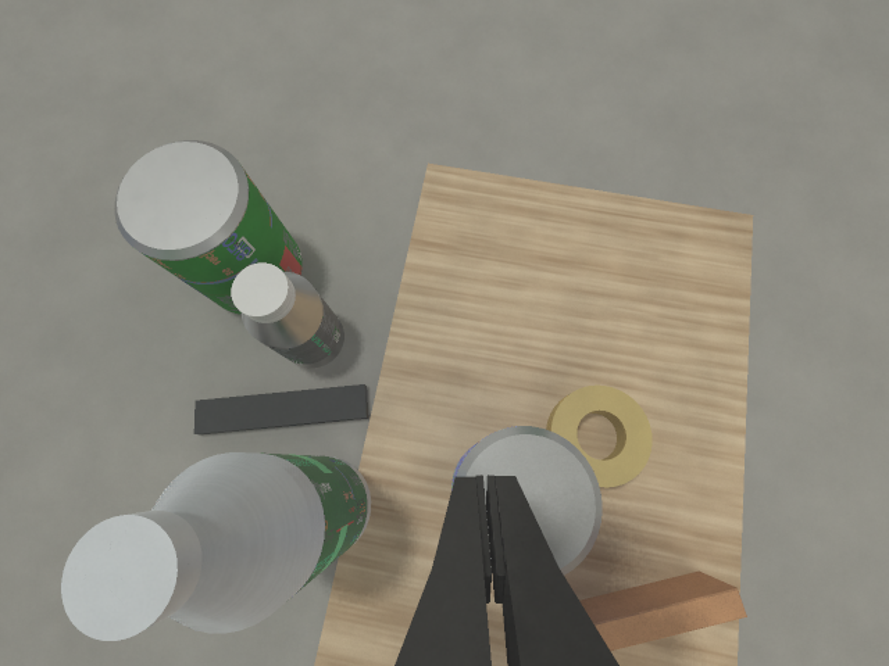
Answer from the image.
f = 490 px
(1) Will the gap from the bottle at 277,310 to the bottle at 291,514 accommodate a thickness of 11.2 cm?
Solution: no
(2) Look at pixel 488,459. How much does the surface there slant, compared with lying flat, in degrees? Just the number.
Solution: 0
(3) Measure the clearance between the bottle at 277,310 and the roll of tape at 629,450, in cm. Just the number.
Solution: 15.5
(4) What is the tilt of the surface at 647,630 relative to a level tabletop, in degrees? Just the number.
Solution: 0
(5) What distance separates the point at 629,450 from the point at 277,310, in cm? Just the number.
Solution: 23.3
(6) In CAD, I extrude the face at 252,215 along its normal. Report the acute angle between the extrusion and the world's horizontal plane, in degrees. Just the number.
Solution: 0
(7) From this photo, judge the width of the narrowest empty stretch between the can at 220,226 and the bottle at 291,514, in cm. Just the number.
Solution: 11.2
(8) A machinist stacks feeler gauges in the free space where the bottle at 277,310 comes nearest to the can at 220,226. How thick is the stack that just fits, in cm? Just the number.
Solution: 1.1
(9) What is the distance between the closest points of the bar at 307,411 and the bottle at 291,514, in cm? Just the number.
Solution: 2.3
